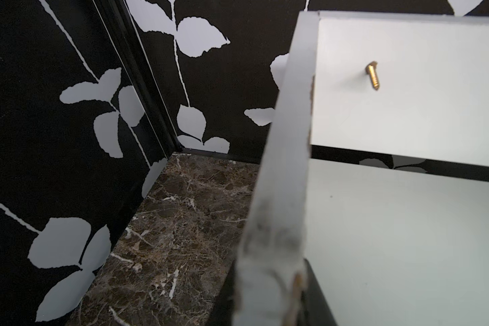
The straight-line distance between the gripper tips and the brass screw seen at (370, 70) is 102 millimetres.
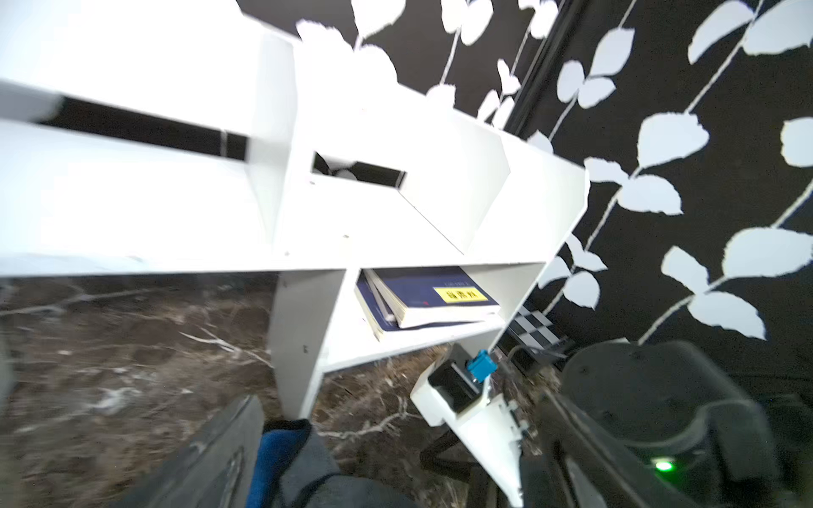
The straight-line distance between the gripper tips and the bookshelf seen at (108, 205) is 195 millimetres.
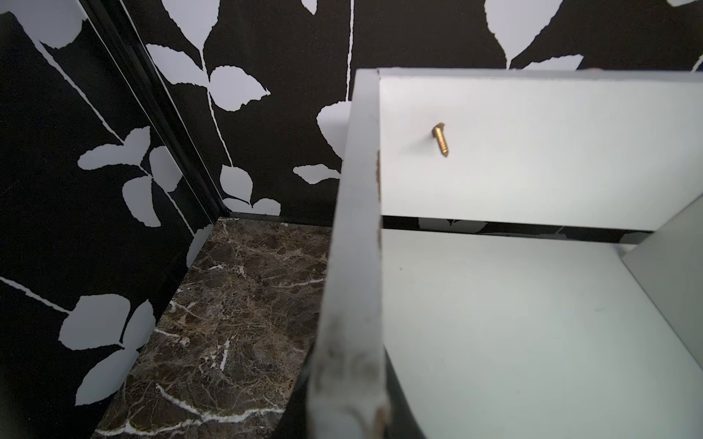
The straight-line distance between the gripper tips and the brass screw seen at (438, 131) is 100 millimetres.
